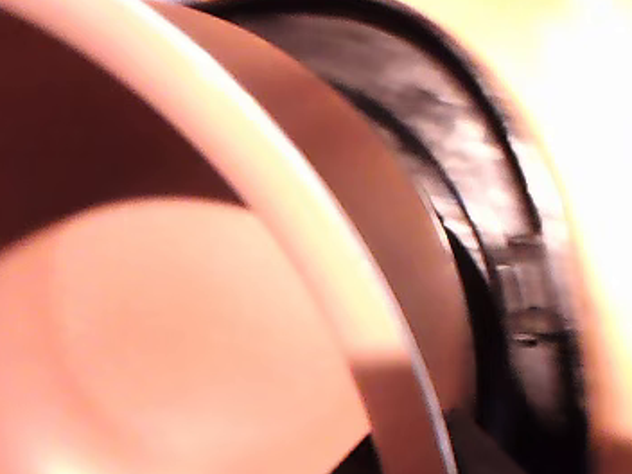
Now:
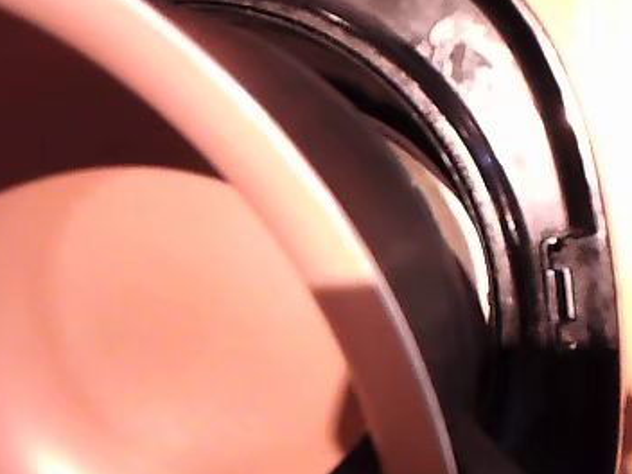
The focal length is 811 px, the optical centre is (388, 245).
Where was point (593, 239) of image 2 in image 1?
[555, 238]
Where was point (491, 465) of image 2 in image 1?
on the gripper
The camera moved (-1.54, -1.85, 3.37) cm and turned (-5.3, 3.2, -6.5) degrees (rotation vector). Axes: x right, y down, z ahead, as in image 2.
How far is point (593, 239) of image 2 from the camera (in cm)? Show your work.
Match in image 1: (555, 238)
Lens distortion: small
Corrected for the turn = (555, 238) rotated by (5.3, -3.2, 6.5) degrees = (513, 180)
Shift in x = 513 − 593 = -80 px
Pixels from centre = 513 − 388 = 125 px
Depth = (focal length × move right − pixels from centre × move ahead) / shift = (811 × (-1.54) − 125 × 3.37) / (-80) = (-1248.94 − 421.25) / (-80) = -1670.19 / (-80) = 20.9 cm
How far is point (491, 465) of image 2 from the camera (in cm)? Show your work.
Match in image 1: it moves with the camera, so can't triangulate
Depth by eye ≈ 10.8 cm
